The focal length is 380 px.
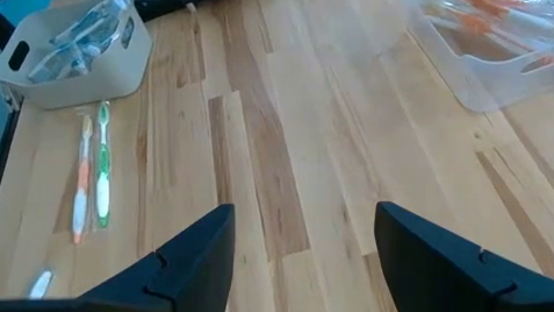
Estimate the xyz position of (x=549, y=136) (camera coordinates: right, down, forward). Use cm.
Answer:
(26.0, -1.8, 35.5)

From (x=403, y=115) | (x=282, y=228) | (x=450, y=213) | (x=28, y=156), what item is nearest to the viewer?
(x=450, y=213)

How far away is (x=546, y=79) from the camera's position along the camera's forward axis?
1.170 feet

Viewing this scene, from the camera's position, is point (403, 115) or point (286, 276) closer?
point (286, 276)

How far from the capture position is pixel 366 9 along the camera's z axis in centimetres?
50.7

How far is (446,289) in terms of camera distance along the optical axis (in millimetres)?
70

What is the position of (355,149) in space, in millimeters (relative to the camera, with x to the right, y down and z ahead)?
(85, -7, 403)

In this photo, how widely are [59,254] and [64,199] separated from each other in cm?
7.4

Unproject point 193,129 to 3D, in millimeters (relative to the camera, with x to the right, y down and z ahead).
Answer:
(-106, -33, 478)

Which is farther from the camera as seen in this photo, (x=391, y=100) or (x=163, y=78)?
(x=163, y=78)

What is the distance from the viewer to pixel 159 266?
0.07 metres

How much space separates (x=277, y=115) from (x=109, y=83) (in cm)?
24.5

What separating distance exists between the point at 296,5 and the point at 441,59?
23.6 centimetres

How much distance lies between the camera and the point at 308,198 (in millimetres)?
389

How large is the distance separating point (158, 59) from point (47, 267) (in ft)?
1.05

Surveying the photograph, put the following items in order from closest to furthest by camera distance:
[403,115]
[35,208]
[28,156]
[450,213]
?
[450,213], [403,115], [35,208], [28,156]

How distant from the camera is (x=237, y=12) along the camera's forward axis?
1.897 feet

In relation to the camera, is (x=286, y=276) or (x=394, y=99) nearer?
(x=286, y=276)

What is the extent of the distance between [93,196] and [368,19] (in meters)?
0.42

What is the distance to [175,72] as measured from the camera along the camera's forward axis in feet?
1.78

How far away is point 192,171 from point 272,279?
6.44 inches

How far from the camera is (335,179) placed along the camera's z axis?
39.1 centimetres

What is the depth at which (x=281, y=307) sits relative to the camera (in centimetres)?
34.0
